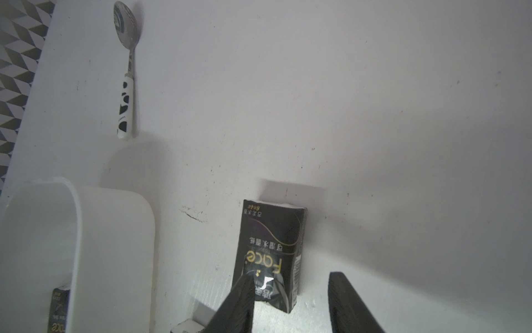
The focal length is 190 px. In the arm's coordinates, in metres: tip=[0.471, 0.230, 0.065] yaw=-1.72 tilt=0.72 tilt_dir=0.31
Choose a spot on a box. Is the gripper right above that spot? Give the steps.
Box: pixel (272, 224)
Where the gripper would land: (298, 263)
Gap right in the image ≈ -0.015 m
Gap up in the image ≈ 0.023 m
Image right, in the arm's axes = (cos(yaw), sin(yaw)) = (cos(-1.72), sin(-1.72)) = (-0.149, -0.989)
Image up, in the arm's axes = (-sin(yaw), cos(yaw)) = (0.989, -0.149)
Move = gap right · image right + gap up · image up = -0.015 · (-0.149, -0.989) + 0.023 · (0.989, -0.149) = (0.025, 0.011) m
Target = tip + move = (0.471, 0.230) + (0.025, 0.011) = (0.496, 0.241) m
Distance to move = √(0.025² + 0.011²) = 0.027 m
Lined up (within 0.02 m)? 0.027 ≥ 0.02, so no
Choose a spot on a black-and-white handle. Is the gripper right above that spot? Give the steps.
Black-and-white handle: pixel (126, 100)
Where the gripper would land: (298, 263)
Gap right in the image ≈ -0.221 m
Gap up in the image ≈ 0.155 m
Image right, in the arm's axes = (cos(yaw), sin(yaw)) = (cos(-1.72), sin(-1.72)) = (-0.149, -0.989)
Image up, in the arm's axes = (-sin(yaw), cos(yaw)) = (0.989, -0.149)
Move = gap right · image right + gap up · image up = -0.221 · (-0.149, -0.989) + 0.155 · (0.989, -0.149) = (0.186, 0.195) m
Target = tip + move = (0.471, 0.230) + (0.186, 0.195) = (0.657, 0.425) m
Distance to move = √(0.186² + 0.195²) = 0.269 m
Lined up (within 0.02 m)? 0.269 ≥ 0.02, so no
